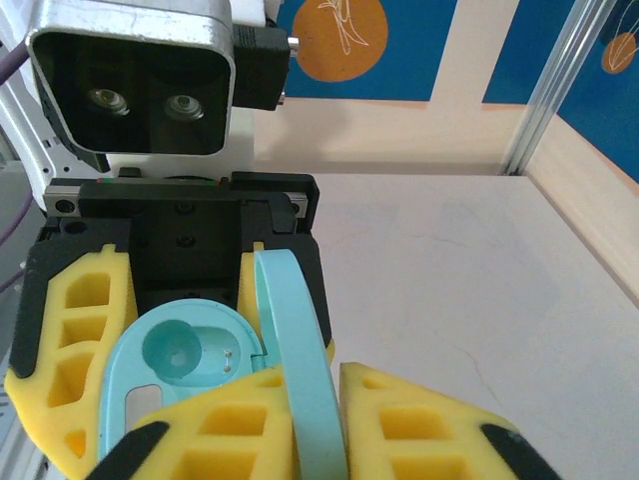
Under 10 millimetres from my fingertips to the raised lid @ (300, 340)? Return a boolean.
False
